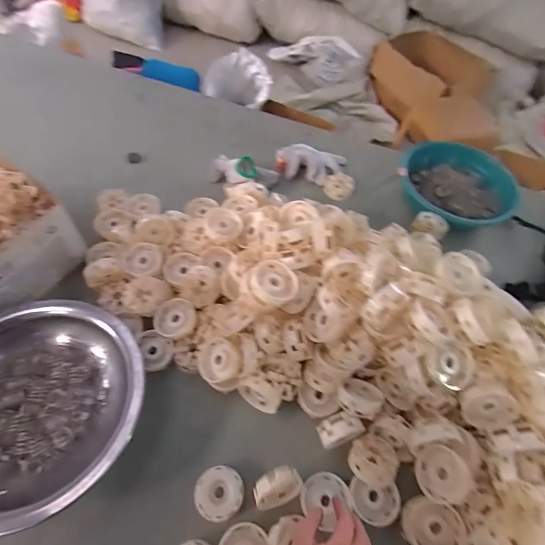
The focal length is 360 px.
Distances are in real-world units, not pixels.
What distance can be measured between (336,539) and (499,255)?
0.733 metres

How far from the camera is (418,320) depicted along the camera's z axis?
47.4 cm

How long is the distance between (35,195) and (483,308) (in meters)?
0.758

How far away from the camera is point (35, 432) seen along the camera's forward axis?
511mm

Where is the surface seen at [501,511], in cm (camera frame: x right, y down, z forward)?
(28.4, 29.5, 44.4)

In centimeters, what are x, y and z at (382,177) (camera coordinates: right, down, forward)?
(28.0, -24.2, 90.8)

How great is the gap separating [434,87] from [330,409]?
1.779 metres

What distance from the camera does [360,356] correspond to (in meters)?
0.521

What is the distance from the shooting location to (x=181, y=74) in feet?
5.154

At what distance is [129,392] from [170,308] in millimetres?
161

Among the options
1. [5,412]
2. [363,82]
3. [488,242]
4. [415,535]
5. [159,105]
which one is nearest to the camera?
[415,535]

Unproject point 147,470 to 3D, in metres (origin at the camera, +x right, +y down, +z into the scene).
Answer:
(-0.190, 0.299, 0.543)

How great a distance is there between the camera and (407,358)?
0.494 metres

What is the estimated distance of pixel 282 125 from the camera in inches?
40.51

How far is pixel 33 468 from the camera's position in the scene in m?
0.499

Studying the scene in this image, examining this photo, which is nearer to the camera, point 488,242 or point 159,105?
point 488,242

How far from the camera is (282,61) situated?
92.47 inches

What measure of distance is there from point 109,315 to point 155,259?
13.5cm

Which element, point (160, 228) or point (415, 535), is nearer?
point (415, 535)

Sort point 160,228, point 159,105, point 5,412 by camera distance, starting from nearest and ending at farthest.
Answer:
point 5,412, point 160,228, point 159,105

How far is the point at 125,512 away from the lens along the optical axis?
1.655ft

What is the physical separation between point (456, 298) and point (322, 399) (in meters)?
0.262

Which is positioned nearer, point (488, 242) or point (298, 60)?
point (488, 242)
